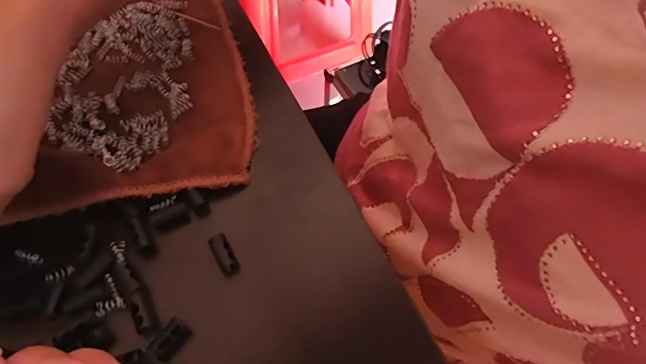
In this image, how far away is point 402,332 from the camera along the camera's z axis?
0.381 meters

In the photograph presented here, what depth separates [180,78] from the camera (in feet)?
0.900

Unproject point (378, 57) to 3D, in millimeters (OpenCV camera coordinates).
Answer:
(113, -251, 875)

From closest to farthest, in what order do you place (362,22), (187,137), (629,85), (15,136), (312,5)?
1. (629,85)
2. (15,136)
3. (187,137)
4. (362,22)
5. (312,5)

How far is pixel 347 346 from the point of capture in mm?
377

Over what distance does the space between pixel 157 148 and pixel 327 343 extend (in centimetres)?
22.6

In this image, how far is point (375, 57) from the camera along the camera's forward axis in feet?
2.867

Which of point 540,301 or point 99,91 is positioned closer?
point 540,301

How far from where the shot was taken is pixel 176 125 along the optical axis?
257mm

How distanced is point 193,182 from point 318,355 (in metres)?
0.211

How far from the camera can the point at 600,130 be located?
15.3 centimetres

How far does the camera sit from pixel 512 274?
199 mm

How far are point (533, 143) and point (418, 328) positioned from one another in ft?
0.831

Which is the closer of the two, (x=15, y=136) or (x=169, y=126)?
(x=15, y=136)

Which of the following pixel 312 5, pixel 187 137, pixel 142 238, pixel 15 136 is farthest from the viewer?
pixel 312 5

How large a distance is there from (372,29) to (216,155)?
1.006m

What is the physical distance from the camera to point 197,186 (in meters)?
0.232

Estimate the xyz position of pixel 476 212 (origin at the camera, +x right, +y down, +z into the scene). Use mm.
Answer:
(76, 15, 214)

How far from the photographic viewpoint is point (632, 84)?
147mm

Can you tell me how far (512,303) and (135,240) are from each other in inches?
7.19

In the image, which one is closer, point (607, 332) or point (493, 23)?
point (607, 332)

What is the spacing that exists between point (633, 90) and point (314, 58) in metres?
1.010

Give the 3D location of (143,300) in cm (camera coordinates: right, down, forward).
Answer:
(-8.4, 5.6, 20.4)
